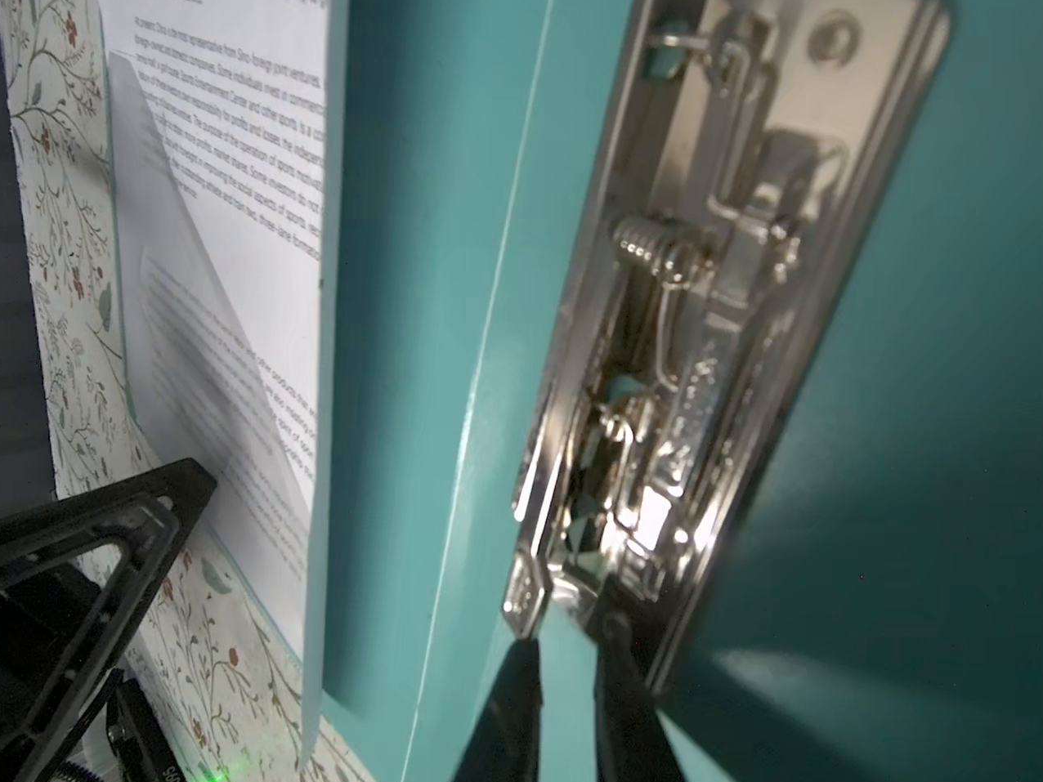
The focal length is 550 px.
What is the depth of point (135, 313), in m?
0.247
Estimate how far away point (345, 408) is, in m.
0.144
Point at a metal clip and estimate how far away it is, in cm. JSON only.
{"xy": [773, 74], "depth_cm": 6.7}
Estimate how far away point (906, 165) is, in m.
0.061
